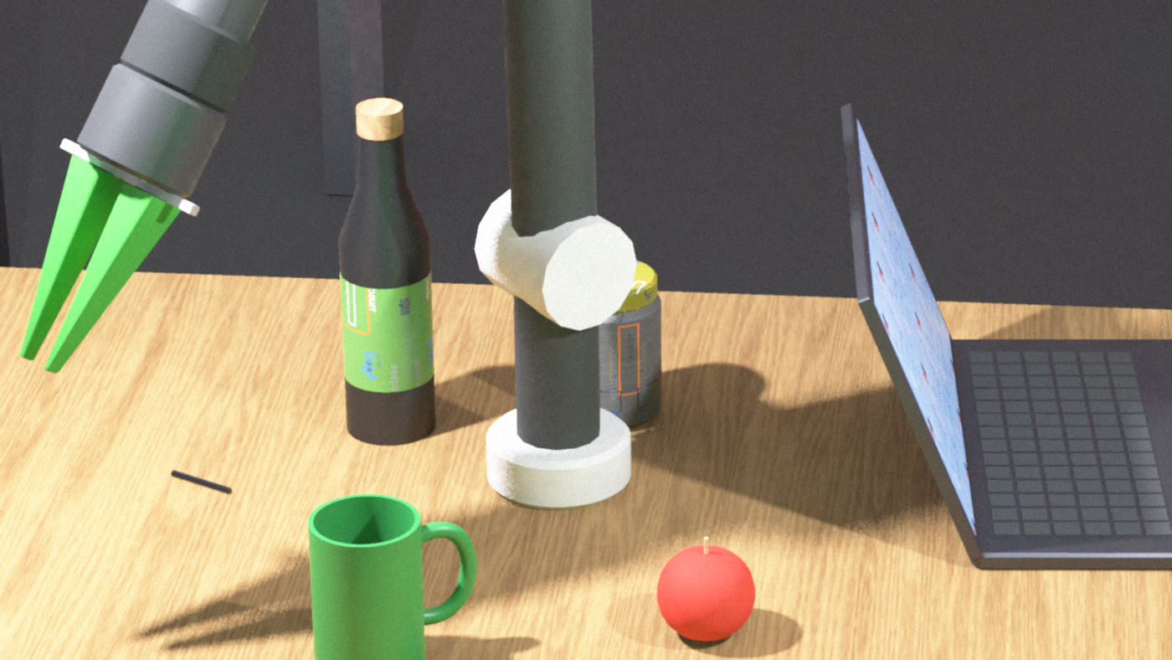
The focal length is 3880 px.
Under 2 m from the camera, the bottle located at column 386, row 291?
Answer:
No.
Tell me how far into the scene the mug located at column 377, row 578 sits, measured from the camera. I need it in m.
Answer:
2.27 m.
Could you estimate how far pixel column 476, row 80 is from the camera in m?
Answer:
5.47 m.
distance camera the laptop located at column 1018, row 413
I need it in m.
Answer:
2.59 m.
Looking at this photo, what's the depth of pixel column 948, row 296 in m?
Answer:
4.81 m.
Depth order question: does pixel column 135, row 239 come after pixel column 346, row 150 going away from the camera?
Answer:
No.
